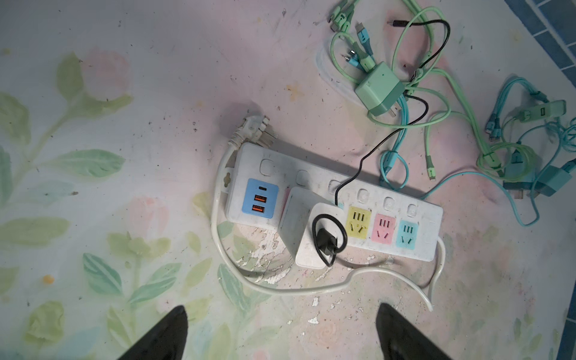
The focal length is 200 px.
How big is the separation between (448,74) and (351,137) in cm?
20.1

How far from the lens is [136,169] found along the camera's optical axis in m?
0.203

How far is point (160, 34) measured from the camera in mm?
204

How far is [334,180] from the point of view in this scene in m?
0.237

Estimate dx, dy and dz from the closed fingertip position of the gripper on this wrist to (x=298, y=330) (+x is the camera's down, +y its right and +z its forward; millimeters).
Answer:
(114, 25, 172)

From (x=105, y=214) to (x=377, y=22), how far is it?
40.2cm

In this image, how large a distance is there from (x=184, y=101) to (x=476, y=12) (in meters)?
0.489

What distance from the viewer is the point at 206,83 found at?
0.219m

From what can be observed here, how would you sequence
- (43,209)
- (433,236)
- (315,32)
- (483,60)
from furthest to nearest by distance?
(483,60) > (433,236) > (315,32) > (43,209)

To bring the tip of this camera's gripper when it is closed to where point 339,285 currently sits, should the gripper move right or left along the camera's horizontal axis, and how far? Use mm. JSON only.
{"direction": "right", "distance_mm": 76}

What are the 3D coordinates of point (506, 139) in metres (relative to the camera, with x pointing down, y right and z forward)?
(-0.104, 0.431, 0.384)

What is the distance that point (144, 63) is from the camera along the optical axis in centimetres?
20.1

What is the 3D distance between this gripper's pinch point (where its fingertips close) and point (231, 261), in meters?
0.154

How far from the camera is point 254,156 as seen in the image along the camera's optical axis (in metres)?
0.208

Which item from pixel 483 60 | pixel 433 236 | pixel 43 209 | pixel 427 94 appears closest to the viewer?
pixel 43 209

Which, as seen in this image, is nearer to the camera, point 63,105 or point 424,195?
point 63,105

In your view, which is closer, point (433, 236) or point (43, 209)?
point (43, 209)

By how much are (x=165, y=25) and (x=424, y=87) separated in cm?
35.9

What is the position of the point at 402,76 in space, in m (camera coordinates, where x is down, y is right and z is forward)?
(-0.168, 0.182, 0.300)

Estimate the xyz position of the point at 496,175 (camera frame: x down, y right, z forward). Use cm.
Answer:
(-3.8, 40.4, 37.6)

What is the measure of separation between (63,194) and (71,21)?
0.146 m

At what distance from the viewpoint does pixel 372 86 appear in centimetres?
25.1

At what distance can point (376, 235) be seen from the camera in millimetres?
261

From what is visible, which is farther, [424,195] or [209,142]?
[424,195]

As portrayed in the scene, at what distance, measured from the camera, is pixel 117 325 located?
0.204 meters

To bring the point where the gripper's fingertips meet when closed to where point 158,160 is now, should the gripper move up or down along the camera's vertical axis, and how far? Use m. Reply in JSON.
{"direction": "up", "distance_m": 0.086}

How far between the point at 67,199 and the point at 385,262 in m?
0.388
